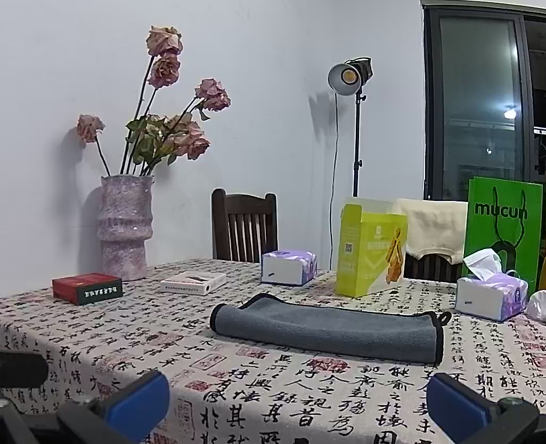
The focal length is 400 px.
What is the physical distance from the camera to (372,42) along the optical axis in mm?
2315

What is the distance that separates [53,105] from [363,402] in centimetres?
84.9

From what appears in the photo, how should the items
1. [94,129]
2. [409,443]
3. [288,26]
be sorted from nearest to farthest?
[409,443]
[94,129]
[288,26]

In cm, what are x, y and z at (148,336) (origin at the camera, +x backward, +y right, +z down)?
(-49.0, -16.6, 14.7)

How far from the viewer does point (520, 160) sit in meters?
2.03

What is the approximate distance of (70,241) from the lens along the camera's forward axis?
0.84 m

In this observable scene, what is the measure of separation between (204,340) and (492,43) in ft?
8.37

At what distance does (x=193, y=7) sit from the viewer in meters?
1.19

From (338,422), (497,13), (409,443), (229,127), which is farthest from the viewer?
(497,13)

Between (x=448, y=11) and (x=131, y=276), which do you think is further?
(x=448, y=11)

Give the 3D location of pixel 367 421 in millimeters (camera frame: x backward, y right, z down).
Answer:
(-285, 76, 160)

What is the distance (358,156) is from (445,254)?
78.2 centimetres

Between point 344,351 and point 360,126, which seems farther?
point 360,126

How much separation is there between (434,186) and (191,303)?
1968 mm

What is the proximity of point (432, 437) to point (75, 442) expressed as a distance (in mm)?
278

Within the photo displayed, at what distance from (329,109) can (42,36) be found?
1.90 meters

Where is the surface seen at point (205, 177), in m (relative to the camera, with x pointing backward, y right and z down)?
(-1.329, -0.229, -0.154)

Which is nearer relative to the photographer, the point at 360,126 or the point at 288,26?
the point at 288,26

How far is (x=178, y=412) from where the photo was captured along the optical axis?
339 millimetres

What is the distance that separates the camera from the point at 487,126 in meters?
2.15

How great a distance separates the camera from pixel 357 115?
7.040 ft

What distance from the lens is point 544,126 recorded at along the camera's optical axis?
2806mm

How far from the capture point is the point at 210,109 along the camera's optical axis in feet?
3.46
